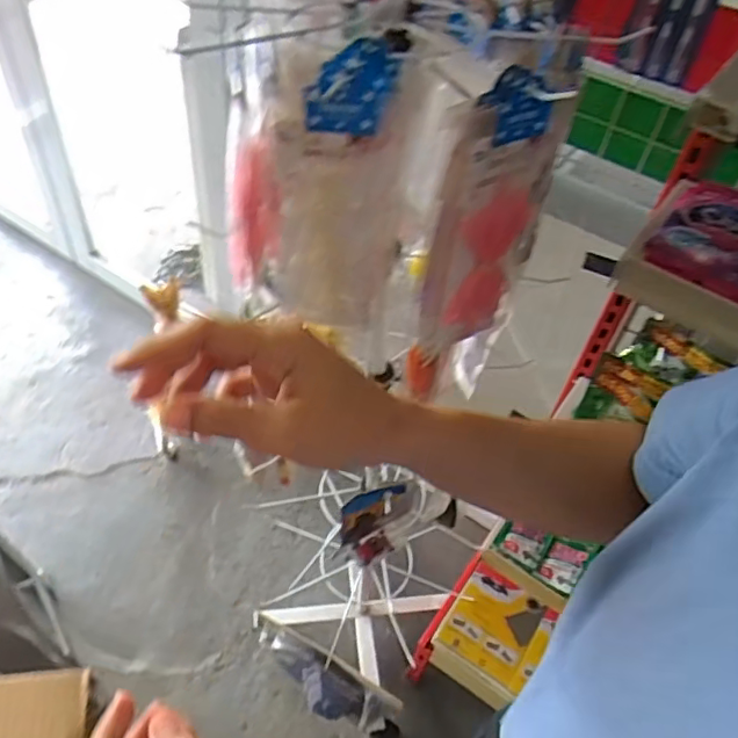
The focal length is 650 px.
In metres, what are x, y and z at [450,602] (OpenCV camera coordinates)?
(0.155, 0.442, 1.231)

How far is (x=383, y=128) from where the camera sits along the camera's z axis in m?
0.452

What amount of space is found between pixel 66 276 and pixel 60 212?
20.2 centimetres

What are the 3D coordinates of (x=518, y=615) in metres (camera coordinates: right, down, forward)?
(0.282, 0.467, 1.234)

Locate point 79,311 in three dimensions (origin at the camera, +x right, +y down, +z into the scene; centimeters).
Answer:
(-91.2, -18.1, 205.4)

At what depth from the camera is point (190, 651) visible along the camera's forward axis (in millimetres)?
1367

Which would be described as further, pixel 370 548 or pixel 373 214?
pixel 370 548

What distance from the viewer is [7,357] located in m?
1.889

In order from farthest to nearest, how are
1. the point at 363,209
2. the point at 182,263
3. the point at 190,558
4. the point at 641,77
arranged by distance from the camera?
the point at 182,263 > the point at 190,558 > the point at 641,77 > the point at 363,209

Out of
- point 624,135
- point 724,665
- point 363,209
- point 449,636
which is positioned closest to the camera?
point 724,665

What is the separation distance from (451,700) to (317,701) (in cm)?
35.8

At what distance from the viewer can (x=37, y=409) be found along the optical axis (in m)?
1.743

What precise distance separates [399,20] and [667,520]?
0.411 meters

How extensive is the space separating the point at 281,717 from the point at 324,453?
1184 millimetres

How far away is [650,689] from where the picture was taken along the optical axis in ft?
0.919

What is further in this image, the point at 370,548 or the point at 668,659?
the point at 370,548

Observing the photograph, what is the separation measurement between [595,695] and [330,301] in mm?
367

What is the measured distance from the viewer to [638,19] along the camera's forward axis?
760mm

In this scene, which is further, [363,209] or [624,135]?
[624,135]

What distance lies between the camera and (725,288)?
61.2 cm

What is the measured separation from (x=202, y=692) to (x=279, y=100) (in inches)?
49.04

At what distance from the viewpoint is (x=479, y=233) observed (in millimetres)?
505

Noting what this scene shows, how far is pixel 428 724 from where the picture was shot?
1.322 metres
